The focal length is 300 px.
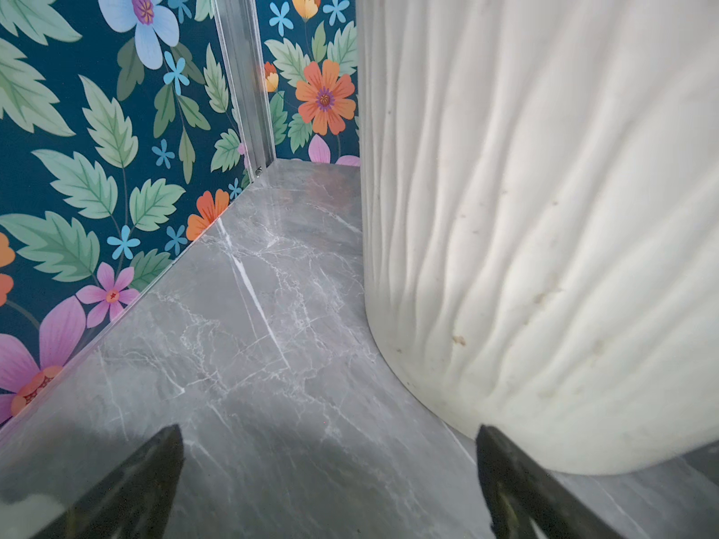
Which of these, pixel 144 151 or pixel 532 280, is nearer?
pixel 532 280

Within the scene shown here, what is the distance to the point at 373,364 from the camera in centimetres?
21.5

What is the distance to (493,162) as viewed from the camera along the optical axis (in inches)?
3.65

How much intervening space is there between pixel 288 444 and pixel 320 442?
0.061 feet

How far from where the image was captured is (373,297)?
0.193 metres

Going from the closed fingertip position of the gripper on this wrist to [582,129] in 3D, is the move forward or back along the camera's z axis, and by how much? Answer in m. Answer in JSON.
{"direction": "back", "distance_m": 0.019}

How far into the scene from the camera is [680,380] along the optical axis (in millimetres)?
104

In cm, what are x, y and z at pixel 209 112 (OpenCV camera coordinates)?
(-18.6, -18.1, 35.6)

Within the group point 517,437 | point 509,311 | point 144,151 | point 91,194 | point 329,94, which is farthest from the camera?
point 329,94

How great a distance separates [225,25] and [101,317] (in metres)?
0.346

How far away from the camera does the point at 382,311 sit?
185 millimetres

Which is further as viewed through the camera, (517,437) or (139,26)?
(139,26)

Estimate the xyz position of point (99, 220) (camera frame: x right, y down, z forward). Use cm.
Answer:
(-23.5, -4.1, 25.2)

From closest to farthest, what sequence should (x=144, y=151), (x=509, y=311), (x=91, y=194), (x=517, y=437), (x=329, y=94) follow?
(x=509, y=311) < (x=517, y=437) < (x=91, y=194) < (x=144, y=151) < (x=329, y=94)

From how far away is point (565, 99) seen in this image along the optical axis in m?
0.074

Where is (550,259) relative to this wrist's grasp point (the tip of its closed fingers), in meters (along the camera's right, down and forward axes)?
(0.066, -0.054, 0.003)

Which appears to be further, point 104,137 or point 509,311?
point 104,137

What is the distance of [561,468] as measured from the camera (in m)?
0.165

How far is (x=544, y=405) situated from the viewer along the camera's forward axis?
0.449 ft

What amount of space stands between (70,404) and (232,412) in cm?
11.5

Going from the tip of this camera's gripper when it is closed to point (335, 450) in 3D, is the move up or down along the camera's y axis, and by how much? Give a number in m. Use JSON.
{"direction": "down", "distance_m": 0.047}

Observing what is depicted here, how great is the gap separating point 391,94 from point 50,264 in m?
0.287

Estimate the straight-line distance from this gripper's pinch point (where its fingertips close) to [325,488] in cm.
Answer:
8.8

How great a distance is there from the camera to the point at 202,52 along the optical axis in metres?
0.334

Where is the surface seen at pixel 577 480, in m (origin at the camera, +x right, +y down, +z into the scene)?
(0.114, 0.104, 0.169)

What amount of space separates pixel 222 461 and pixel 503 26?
0.212m

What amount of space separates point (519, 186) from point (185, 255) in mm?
309
